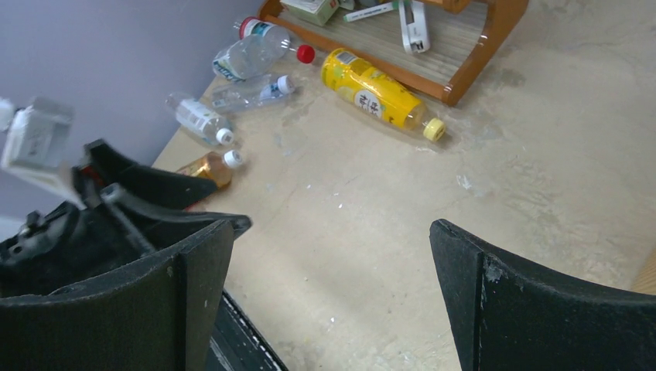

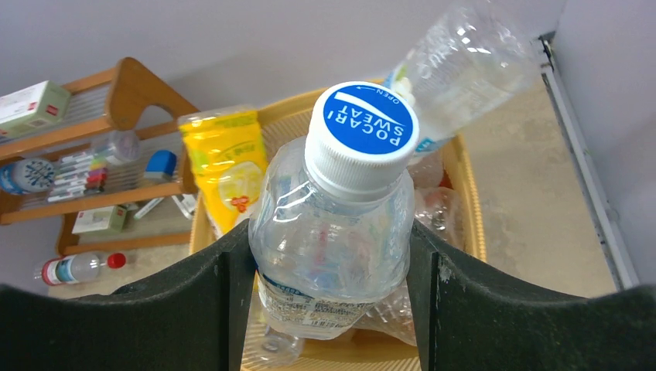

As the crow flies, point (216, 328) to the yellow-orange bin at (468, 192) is 8.1 in.
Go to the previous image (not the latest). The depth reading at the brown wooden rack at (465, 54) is 19.5 in.
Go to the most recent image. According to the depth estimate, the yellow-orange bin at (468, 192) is 9.7 in from the camera.
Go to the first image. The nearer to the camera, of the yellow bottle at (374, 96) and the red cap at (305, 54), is the yellow bottle.
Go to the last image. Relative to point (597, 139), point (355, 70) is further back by 5.9 in.
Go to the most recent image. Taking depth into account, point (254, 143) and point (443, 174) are 7.1 in apart.
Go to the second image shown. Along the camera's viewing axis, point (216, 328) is 3.6 in out.
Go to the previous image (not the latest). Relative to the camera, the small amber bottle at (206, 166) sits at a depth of 23.4 in.
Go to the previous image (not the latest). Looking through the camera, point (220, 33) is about 29.9 in away.
